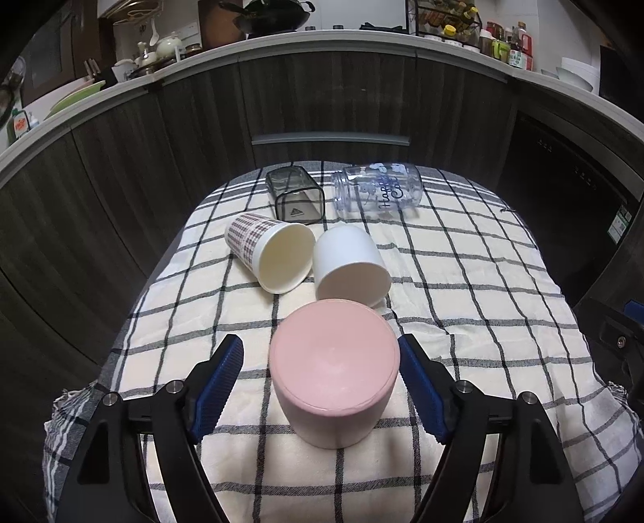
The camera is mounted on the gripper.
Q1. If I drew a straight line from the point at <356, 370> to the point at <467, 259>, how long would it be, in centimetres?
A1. 26.3 cm

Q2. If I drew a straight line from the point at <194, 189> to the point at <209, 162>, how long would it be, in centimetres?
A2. 17.9 cm

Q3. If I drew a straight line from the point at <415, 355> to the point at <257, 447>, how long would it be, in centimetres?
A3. 14.7 cm

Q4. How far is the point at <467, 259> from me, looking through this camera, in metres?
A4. 0.280 m

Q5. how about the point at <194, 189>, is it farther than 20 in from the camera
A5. Yep

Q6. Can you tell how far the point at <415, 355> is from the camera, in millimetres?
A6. 93 mm

